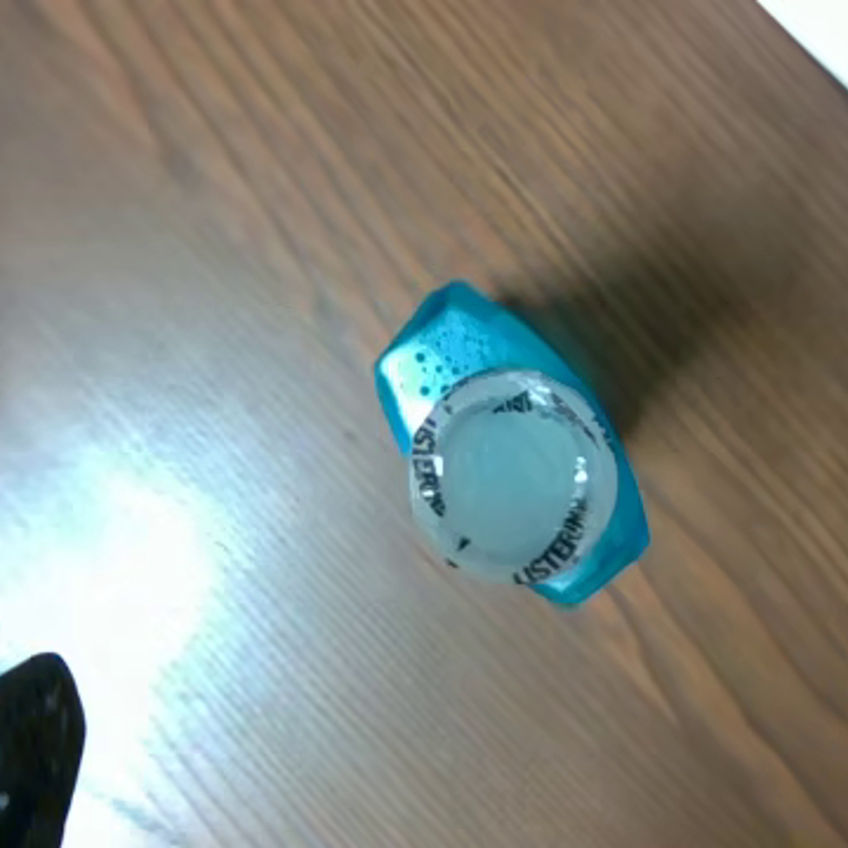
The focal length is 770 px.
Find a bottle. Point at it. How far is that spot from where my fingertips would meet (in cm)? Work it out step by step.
Where the fingertips would meet: at (441, 701), depth ≈ 9.5 cm
Bottle: at (526, 502), depth ≈ 10.9 cm
Ahead = object depth - fingertip depth = 10.9 - 9.5 = 1.4 cm
Right of the fingertips ≈ 1.2 cm
Down from the fingertips ≈ -2.3 cm
Total distance = √(ahead² + right² + down²) = √(1.4² + 1.2² + (-2.3)²) = 2.9 cm
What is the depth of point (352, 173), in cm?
28.0
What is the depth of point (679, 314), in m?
0.275
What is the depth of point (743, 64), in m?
0.266
